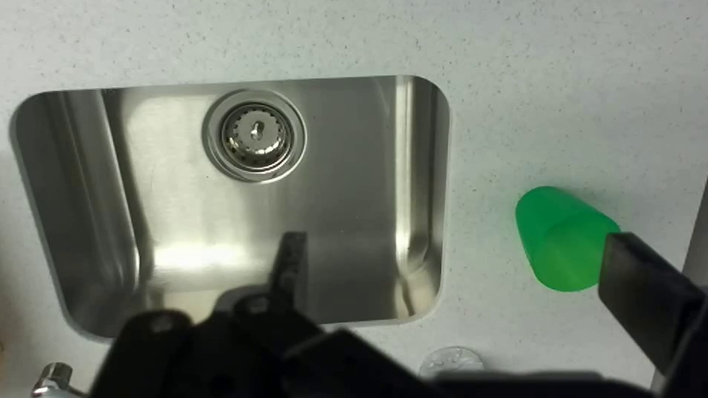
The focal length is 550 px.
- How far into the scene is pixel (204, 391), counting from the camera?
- 4.4in
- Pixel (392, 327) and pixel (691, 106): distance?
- 14.0in
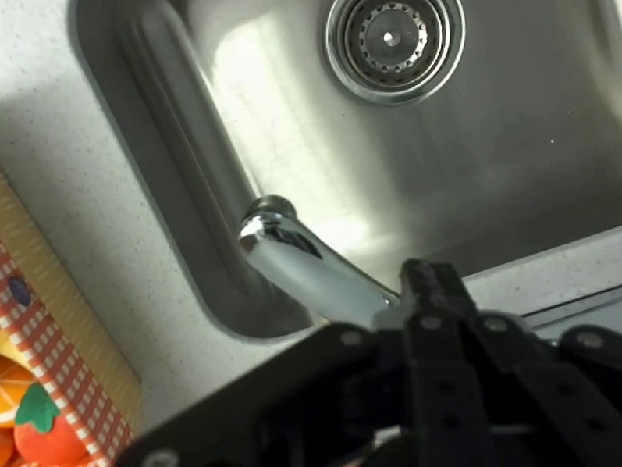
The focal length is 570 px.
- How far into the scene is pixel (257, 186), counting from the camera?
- 20.4in
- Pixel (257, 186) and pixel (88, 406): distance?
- 9.8in
